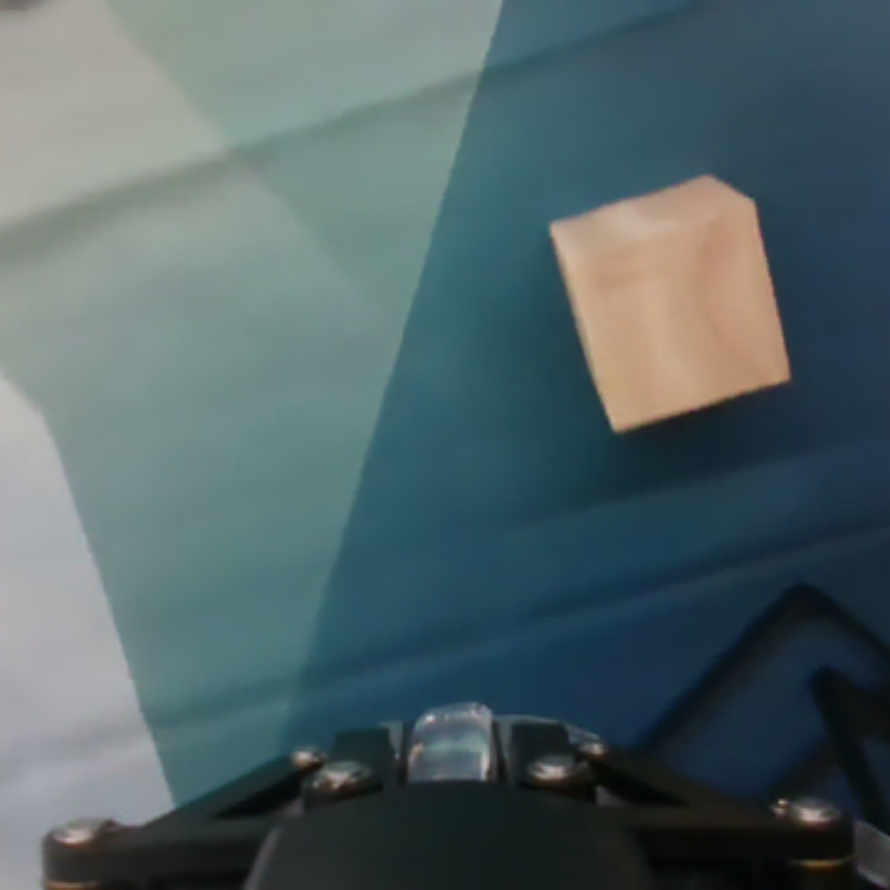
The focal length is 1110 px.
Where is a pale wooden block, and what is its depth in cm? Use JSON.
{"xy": [663, 250], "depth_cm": 34.0}
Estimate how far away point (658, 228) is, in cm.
34.4
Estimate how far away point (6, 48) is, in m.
0.37
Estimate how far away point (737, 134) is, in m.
0.39
